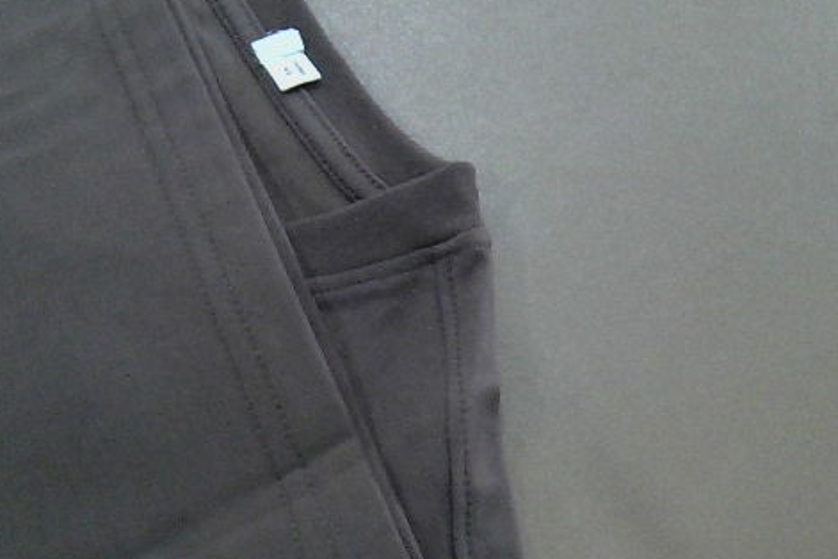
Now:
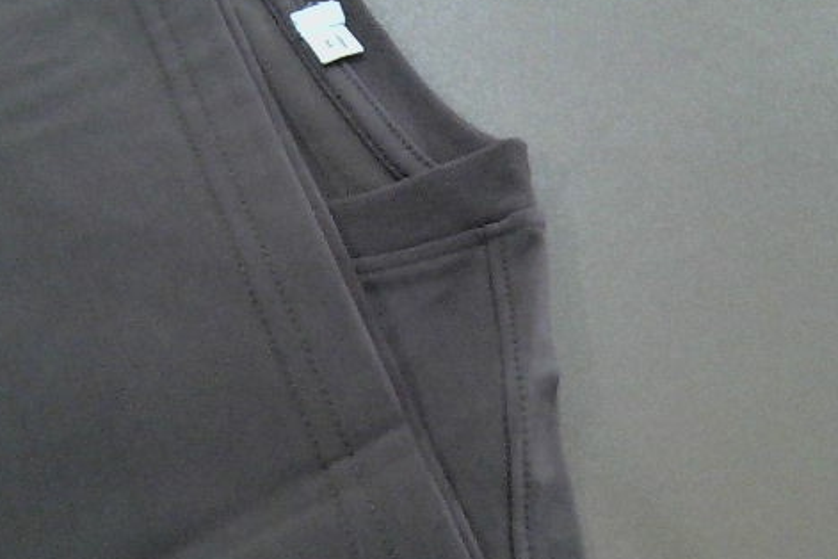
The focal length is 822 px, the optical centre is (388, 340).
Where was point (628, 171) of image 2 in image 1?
[573, 190]
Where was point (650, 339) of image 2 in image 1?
[590, 351]
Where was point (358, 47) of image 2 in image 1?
[316, 74]
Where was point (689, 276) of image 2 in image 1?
[629, 291]
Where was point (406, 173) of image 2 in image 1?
[360, 196]
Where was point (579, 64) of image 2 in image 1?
[528, 86]
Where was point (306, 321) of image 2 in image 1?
[263, 338]
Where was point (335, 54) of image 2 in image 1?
[293, 81]
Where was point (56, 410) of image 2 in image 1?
[27, 425]
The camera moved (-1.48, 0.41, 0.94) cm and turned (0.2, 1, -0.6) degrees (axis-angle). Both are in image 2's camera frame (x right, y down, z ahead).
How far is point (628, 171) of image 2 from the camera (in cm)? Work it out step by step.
In image 1: (573, 190)
Lens distortion: small
Corrected for the turn = (573, 190) rotated by (-0.2, -1, 0.6) degrees = (559, 195)
Parallax in x = 559 - 628 = -69 px
Pixels from centre = 559 - 388 = 171 px
Depth = (focal length * move right - pixels from centre * move ahead) / parallax = (822 * (-1.48) - 171 * 0.94) / (-69) = (-1216.56 - 160.74) / (-69) = -1377.3 / (-69) = 20.0 cm
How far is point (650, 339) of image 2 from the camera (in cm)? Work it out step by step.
In image 1: (590, 351)
Lens distortion: small
Corrected for the turn = (590, 351) rotated by (-0.2, -1, 0.6) degrees = (575, 356)
Parallax in x = 575 - 650 = -75 px
Pixels from centre = 575 - 388 = 187 px
Depth = (focal length * move right - pixels from centre * move ahead) / parallax = (822 * (-1.48) - 187 * 0.94) / (-75) = (-1216.56 - 175.78) / (-75) = -1392.34 / (-75) = 18.6 cm
